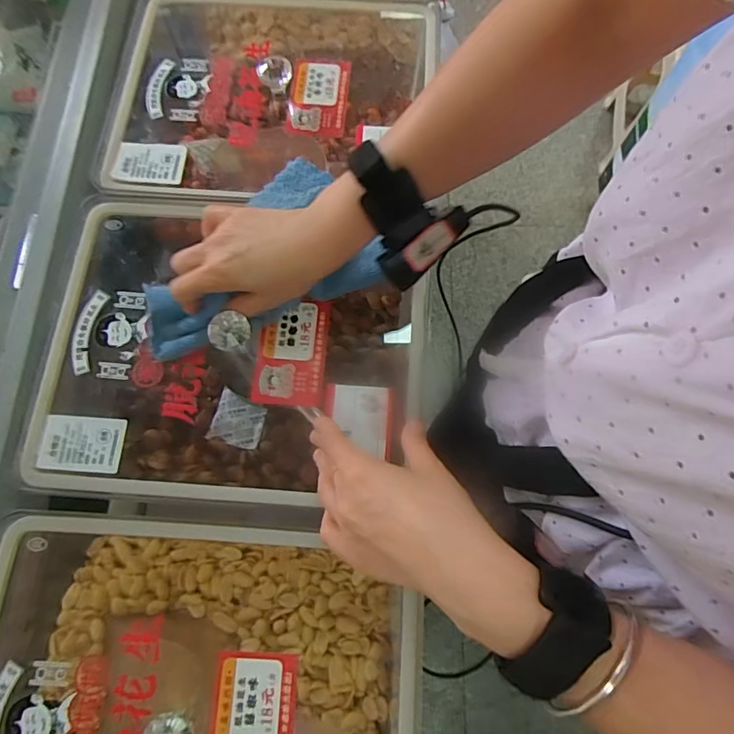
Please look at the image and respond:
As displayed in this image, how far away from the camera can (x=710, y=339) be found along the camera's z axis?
0.173 m

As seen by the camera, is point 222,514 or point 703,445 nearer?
point 703,445

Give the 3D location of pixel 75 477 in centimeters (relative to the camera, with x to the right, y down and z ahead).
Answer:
(-21.6, 8.2, 36.9)

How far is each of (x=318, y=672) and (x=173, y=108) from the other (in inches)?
20.10

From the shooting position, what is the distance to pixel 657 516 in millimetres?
205

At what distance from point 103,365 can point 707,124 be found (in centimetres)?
40.5

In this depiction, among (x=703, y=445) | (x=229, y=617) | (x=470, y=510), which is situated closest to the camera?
(x=703, y=445)

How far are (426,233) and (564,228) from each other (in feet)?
4.235

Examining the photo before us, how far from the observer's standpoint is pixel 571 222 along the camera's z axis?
1.468 m

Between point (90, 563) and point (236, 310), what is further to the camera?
point (90, 563)

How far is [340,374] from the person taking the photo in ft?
1.653

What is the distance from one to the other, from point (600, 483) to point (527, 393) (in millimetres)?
109

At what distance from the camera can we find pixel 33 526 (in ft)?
1.173

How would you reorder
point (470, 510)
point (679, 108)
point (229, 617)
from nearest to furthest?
point (679, 108), point (470, 510), point (229, 617)

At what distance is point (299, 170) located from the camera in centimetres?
44.4

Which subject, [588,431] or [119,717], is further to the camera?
[119,717]

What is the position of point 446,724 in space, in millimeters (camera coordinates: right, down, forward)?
(176, 792, 1105)

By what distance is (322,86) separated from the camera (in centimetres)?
48.0

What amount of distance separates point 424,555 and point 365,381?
258mm

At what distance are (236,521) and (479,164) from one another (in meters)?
0.289

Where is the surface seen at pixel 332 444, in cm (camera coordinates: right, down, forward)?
(-2.2, 5.0, 32.0)

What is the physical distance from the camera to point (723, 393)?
16.4cm

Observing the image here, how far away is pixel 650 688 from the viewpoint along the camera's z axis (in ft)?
0.717
